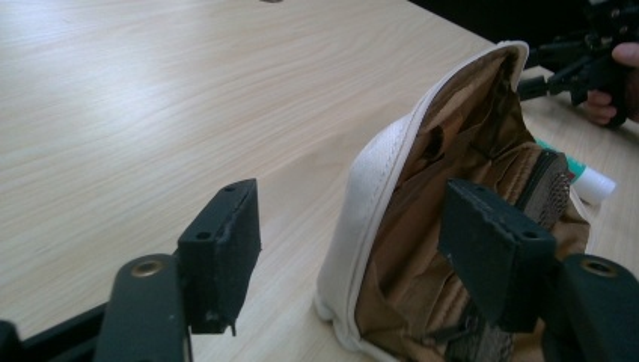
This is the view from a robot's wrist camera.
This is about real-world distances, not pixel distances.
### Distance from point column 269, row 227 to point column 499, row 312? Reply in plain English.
Estimated: 6.2 inches.

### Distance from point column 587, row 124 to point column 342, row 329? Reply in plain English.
Estimated: 16.7 inches.

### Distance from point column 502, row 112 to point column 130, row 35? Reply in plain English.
Estimated: 13.2 inches.

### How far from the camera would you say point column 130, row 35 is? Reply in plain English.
Close to 12.5 inches.

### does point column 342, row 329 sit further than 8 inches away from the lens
no

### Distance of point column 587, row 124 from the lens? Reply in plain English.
The camera is 15.8 inches from point column 587, row 124.

